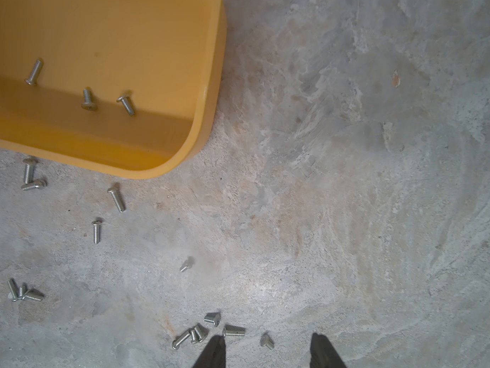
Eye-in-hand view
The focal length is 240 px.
forward distance from fingertips along the approach axis to the small silver screw at column 123, row 98 ... 17.4 cm
the small silver screw at column 123, row 98 horizontal side vs hand ... left
the small silver screw at column 123, row 98 up/down from approach axis (gripper frame) ... 7.5 cm up
